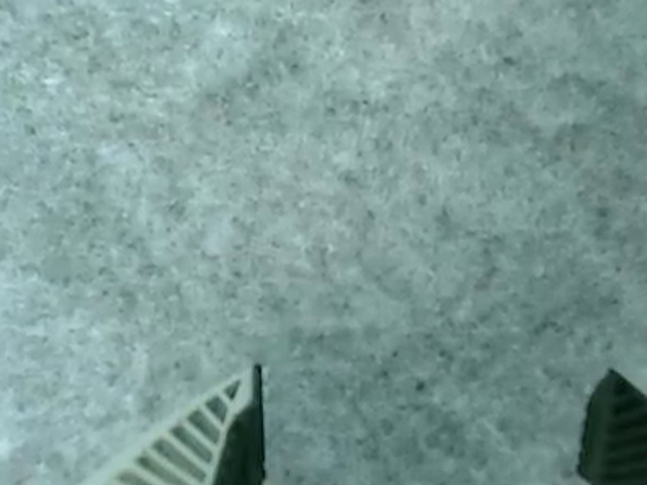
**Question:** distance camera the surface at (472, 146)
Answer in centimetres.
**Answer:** 14

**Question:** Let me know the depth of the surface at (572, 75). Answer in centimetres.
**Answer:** 14

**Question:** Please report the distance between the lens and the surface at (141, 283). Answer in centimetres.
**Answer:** 13

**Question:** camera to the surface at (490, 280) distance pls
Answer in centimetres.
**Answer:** 14

